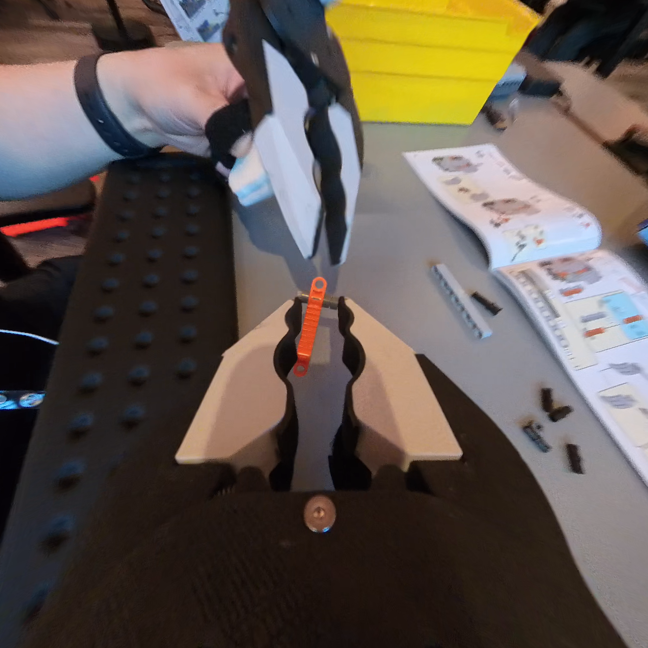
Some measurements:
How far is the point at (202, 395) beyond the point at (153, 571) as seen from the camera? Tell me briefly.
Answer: 36 millimeters behind.
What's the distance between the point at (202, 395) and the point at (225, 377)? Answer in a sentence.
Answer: I'd say 9 millimeters.
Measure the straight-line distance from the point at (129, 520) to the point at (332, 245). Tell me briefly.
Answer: roughly 140 millimeters
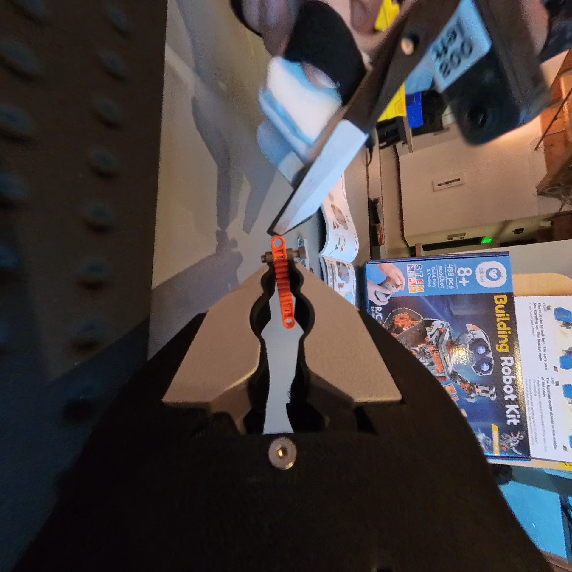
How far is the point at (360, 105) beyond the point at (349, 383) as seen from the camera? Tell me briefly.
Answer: 45 millimeters behind.
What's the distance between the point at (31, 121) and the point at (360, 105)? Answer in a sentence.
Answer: I'd say 127 millimeters.
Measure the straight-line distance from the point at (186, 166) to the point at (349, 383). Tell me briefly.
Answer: roughly 153 millimeters
